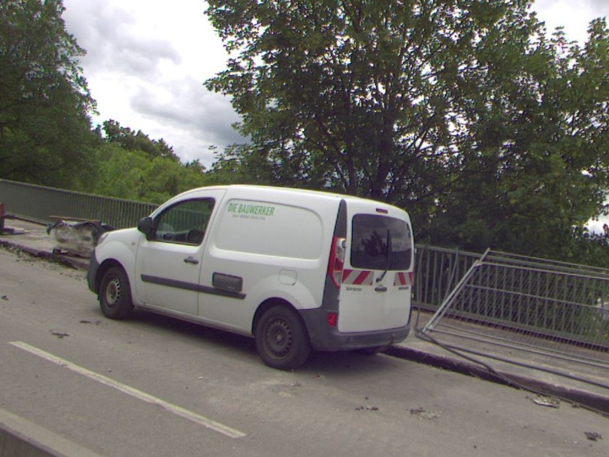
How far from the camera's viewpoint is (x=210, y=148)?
597 inches

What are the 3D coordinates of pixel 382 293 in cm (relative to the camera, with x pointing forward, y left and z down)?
(682, -83, 66)

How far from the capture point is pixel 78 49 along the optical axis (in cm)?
4266

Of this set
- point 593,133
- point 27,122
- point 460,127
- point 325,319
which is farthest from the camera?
point 27,122

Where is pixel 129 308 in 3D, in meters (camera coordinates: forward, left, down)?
(8.12, 2.07, 0.92)

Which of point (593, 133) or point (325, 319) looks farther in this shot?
point (593, 133)

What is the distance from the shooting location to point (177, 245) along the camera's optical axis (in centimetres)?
760

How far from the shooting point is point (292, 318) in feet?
21.2

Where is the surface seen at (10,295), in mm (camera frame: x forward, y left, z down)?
(9214, 3876, 854)

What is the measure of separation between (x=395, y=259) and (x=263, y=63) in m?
8.45

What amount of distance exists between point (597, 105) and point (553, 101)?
0.94 meters

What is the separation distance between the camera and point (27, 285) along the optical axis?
1020 cm

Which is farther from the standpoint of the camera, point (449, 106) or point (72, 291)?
point (449, 106)

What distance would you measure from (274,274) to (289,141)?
11.7 m

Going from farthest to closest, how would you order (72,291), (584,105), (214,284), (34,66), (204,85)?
1. (34,66)
2. (204,85)
3. (584,105)
4. (72,291)
5. (214,284)

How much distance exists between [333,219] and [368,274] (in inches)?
25.6

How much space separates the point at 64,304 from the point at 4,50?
132 ft

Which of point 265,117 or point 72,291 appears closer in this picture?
point 72,291

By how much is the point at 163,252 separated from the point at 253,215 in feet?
4.36

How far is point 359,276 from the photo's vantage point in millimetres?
6486

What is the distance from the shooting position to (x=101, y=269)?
8511 millimetres

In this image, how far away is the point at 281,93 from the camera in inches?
541

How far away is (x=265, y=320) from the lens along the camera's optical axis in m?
6.62
